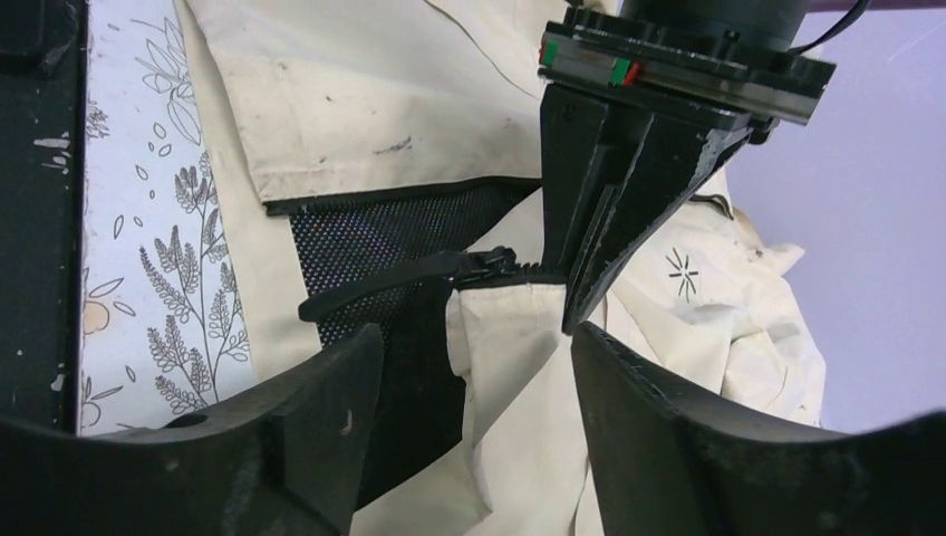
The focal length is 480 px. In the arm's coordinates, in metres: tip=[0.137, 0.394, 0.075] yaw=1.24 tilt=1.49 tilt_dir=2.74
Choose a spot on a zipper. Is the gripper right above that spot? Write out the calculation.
Zipper: pixel (488, 268)
Where the gripper would land: (475, 332)
Offset right in the image ~ -0.004 m
Offset up in the image ~ 0.015 m
Image right, in the arm's axes = (cos(yaw), sin(yaw)) = (cos(1.24), sin(1.24)) = (0.325, 0.946)
Image up, in the arm's axes = (-sin(yaw), cos(yaw)) = (-0.946, 0.325)
Move = offset right * image right + offset up * image up = -0.004 * (0.325, 0.946) + 0.015 * (-0.946, 0.325) = (-0.015, 0.001) m
New position = tip + move = (0.137, 0.394) + (-0.015, 0.001) = (0.122, 0.395) m
Length of the move = sqrt((-0.015)**2 + 0.001**2) = 0.015 m
Lined up (within 0.02 m)? 0.015 < 0.02, so yes
